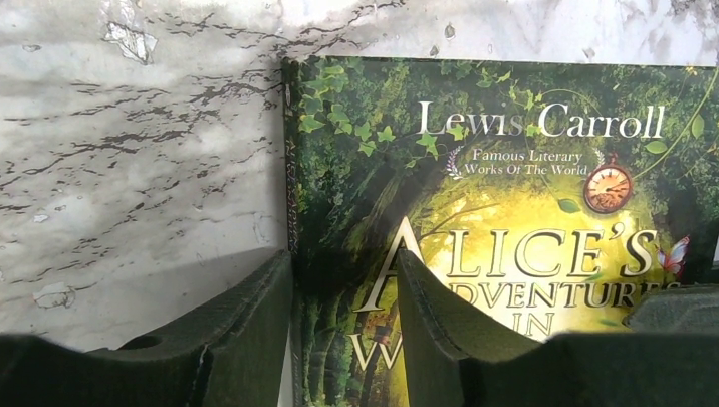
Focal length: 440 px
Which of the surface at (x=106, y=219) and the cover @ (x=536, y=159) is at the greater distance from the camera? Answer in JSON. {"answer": "cover @ (x=536, y=159)"}
